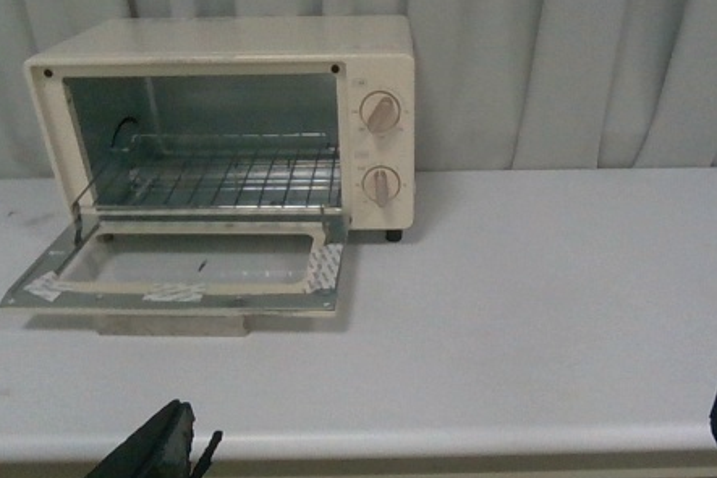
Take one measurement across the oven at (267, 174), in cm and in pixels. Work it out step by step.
Real size ≈ 35.4 cm
Opposite edges: (55, 174), (413, 174)
Size in the image = 413 - 55 = 358 px
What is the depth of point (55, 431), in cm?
45.4
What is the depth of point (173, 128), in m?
0.783
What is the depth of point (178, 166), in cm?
77.2
